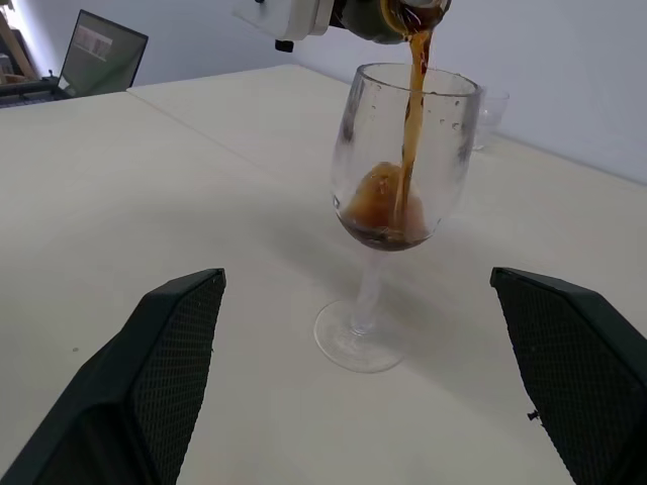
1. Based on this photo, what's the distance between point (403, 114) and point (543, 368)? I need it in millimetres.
121
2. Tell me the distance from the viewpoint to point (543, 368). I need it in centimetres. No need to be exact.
8
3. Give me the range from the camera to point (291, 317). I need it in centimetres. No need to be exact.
30
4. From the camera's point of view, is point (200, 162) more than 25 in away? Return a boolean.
False
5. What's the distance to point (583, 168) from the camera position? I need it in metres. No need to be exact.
0.60
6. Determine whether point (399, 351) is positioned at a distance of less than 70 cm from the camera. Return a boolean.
True
